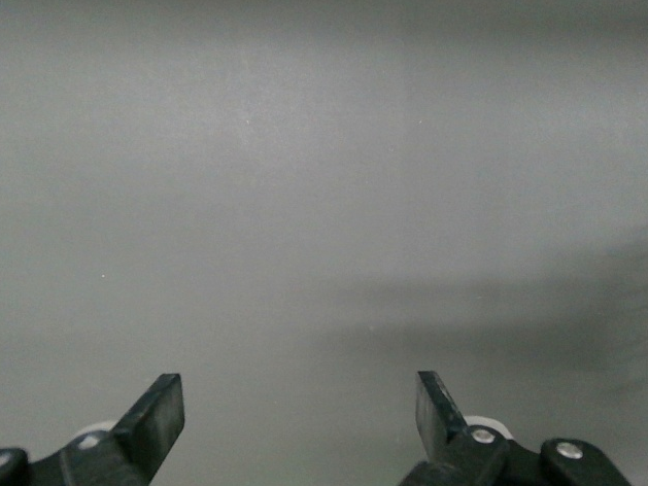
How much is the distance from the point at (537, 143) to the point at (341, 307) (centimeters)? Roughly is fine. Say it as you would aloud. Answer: thirty-four centimetres
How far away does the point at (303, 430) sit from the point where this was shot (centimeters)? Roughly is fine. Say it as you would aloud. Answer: sixty centimetres
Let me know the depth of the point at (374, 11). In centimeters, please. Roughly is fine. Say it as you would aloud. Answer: fifty-one centimetres
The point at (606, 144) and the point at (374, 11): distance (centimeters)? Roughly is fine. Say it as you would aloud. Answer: thirty-five centimetres
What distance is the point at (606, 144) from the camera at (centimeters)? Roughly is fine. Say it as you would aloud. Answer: fifty-three centimetres
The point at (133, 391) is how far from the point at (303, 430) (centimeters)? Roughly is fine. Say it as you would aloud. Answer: twenty-six centimetres
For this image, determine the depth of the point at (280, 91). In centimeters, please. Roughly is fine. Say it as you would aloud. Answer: fifty-three centimetres
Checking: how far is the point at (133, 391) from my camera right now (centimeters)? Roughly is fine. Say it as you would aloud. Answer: fifty-nine centimetres
